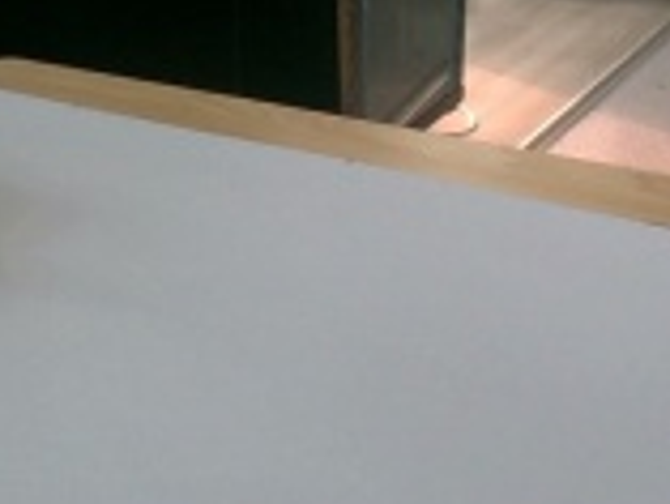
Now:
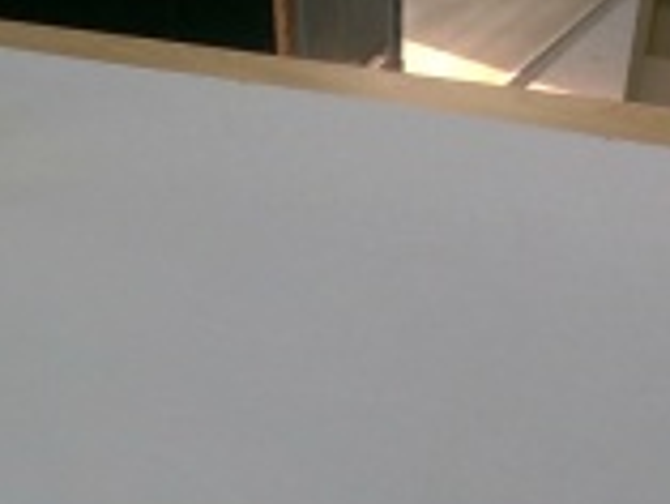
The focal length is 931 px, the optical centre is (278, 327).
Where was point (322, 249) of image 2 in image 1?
[461, 381]
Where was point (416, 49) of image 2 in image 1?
[476, 74]
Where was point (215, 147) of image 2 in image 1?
[328, 242]
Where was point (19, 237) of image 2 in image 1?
[127, 349]
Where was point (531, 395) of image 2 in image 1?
out of view
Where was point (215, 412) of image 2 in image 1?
out of view
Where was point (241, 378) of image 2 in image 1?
out of view
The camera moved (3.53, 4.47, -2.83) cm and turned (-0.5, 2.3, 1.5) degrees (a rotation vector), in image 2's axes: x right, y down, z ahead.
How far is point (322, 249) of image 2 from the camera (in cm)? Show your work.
Match in image 1: (461, 381)
Lens distortion: small
With the camera's turn undone = (461, 381) rotated by (0.5, -2.3, -1.5) degrees = (424, 368)
Parallax in y = 368 - 249 = 119 px
Pixels from centre = 368 - 327 = 41 px
Depth = (focal length · move down - pixels from centre · move ahead) / parallax = (931 · 4.47 - 41 · (-2.83)) / 119 = (4161.57 - (-116.03)) / 119 = 4277.6 / 119 = 35.9 cm
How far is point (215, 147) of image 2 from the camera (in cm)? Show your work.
Match in image 1: (328, 242)
Lens distortion: small
With the camera's turn undone = (328, 242) rotated by (0.5, -2.3, -1.5) degrees = (288, 233)
Parallax in y = 233 - 147 = 86 px
Pixels from centre = 233 - 327 = -94 px
Depth = (focal length · move down - pixels from centre · move ahead) / parallax = (931 · 4.47 - (-94) · (-2.83)) / 86 = (4161.57 - 266.02) / 86 = 3895.55 / 86 = 45.3 cm
